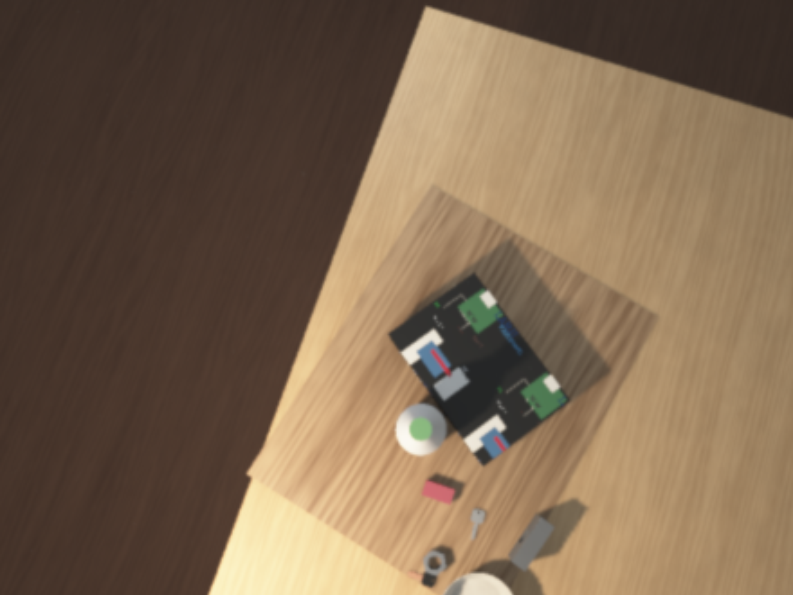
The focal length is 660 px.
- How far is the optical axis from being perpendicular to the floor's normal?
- Approximately 78°
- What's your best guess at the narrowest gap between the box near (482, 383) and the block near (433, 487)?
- Approximately 2 in
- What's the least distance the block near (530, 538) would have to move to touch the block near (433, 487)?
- Approximately 5 in
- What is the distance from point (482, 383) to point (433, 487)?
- Approximately 7 in
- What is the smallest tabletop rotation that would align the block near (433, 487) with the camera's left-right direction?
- Approximately 19°
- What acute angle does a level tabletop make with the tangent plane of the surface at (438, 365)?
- Approximately 0°
